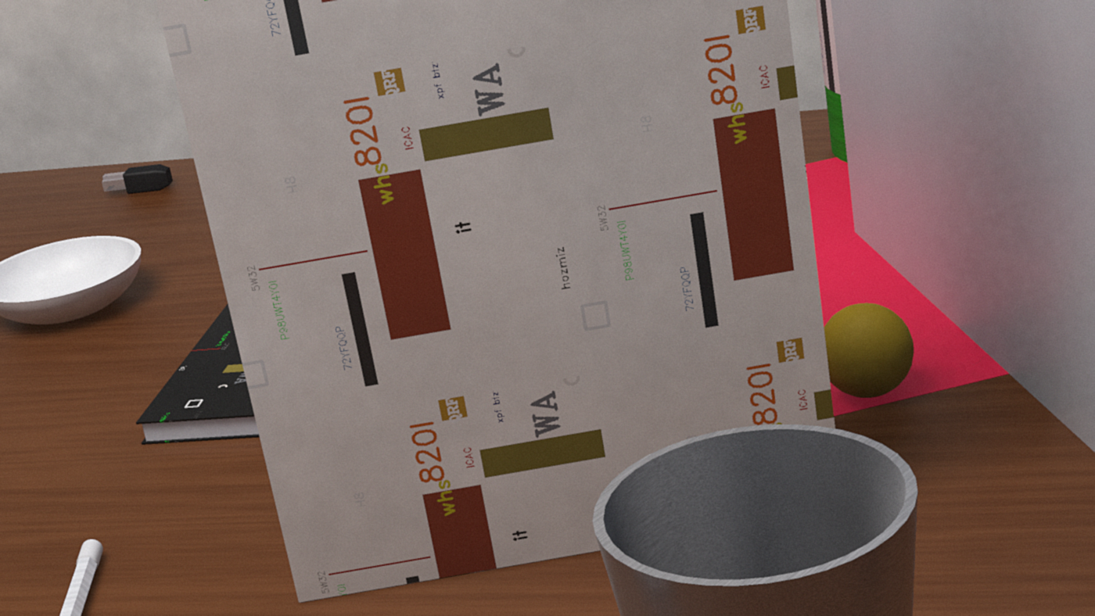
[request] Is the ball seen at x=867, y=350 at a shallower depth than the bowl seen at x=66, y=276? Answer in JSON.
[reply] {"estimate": true}
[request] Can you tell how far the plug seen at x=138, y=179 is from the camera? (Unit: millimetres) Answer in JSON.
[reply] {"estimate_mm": 1263}
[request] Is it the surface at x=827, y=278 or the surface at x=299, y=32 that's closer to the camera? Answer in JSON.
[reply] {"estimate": "surface at x=299, y=32"}
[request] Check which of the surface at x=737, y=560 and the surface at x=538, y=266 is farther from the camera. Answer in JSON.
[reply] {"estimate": "surface at x=538, y=266"}
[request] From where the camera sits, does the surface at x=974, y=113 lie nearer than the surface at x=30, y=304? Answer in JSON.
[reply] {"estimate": true}
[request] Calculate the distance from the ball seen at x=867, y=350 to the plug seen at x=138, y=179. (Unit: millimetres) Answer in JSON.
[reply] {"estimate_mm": 593}
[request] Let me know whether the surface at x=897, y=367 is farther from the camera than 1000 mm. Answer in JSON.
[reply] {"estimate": false}
